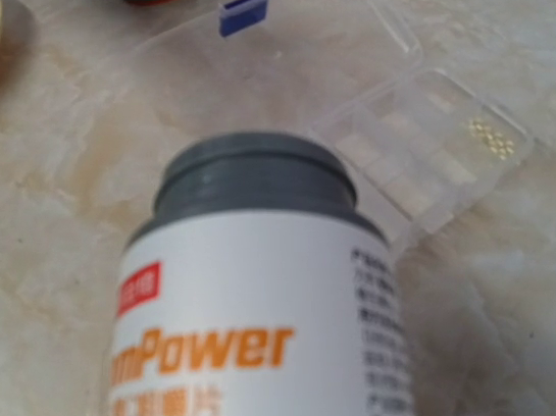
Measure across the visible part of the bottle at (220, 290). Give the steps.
Real size ≈ 4.7 cm
Edge pixels: (118, 290), (396, 290)
Size in the image = 396 - 118 = 278 px
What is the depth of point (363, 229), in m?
0.084
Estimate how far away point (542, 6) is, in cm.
28.2
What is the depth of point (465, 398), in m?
0.160
